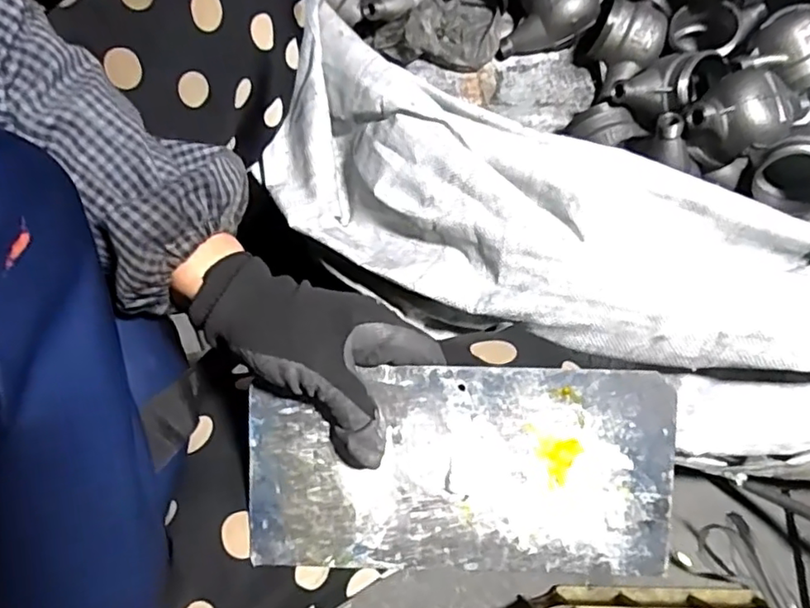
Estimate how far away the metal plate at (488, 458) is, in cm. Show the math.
Opposite edges: (249, 464), (672, 474)
Physical size ≈ 24.0 cm
Apparent size = √((672 - 249)² + (474 - 464)²) = 423 px
Focal length ≈ 590 px
Distance from the camera = focal length · physical size / apparent size = 590 · 24.0 / 423 = 33.5 cm
